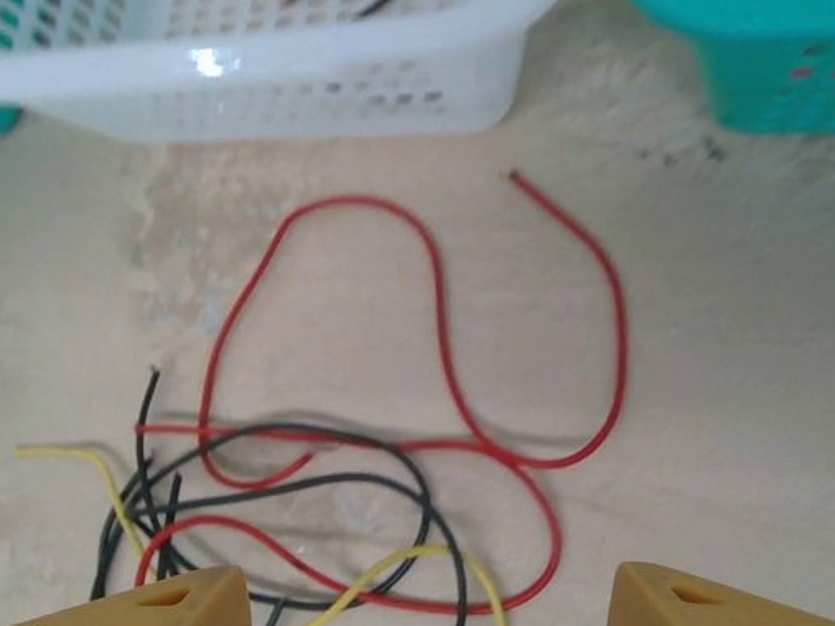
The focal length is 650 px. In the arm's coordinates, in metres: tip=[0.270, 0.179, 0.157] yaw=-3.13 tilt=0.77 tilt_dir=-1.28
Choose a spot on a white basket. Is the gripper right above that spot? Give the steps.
White basket: at (134, 55)
Going straight down, the gripper lands at: (538, 560)
Gap right in the image ≈ -0.098 m
Gap up in the image ≈ 0.143 m
Image right, in the arm's axes = (cos(yaw), sin(yaw)) = (cos(-3.13), sin(-3.13)) = (-1.000, -0.012)
Image up, in the arm's axes = (-sin(yaw), cos(yaw)) = (0.012, -1.000)
Move = gap right · image right + gap up · image up = -0.098 · (-1.000, -0.012) + 0.143 · (0.012, -1.000) = (0.100, -0.142) m
Goal = tip + move = (0.270, 0.179) + (0.100, -0.142) = (0.370, 0.037) m
Distance to move = √(0.100² + (-0.142)²) = 0.174 m
Lined up (within 0.02 m)? 0.174 ≥ 0.02, so no
